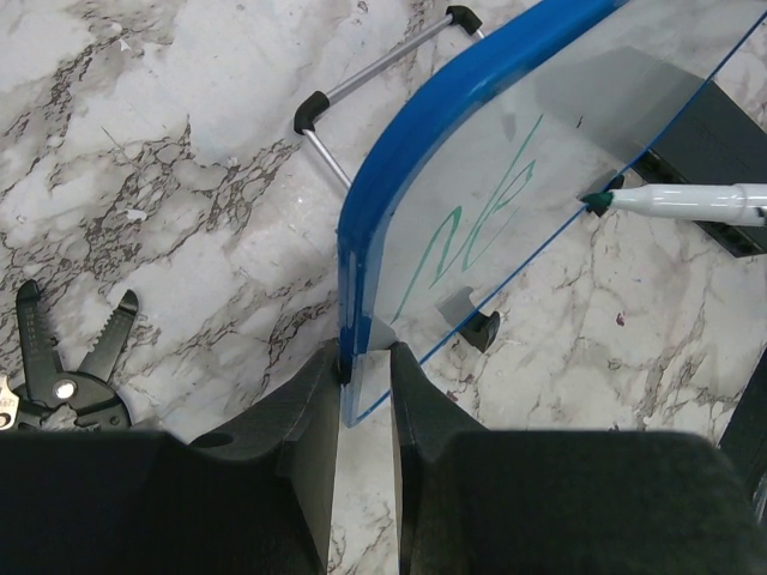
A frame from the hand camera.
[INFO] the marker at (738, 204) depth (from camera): 110 mm
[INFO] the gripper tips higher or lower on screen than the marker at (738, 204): lower
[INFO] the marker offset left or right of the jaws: 90 mm to the right
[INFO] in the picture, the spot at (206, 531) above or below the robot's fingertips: below
